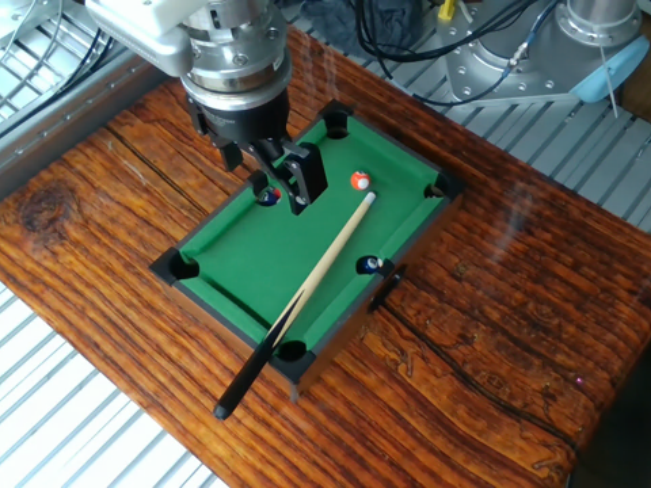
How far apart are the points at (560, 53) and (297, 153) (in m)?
0.502
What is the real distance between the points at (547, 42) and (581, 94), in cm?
8.8
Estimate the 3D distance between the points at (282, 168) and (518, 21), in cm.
51.4
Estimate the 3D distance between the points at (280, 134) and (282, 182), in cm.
5.5
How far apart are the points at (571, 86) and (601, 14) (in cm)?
12.6
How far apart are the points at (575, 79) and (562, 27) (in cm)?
7.7
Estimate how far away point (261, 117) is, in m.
0.513
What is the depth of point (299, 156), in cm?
53.7
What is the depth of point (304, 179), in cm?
55.3
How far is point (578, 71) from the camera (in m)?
0.873
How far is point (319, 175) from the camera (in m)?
0.569
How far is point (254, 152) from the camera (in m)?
0.558
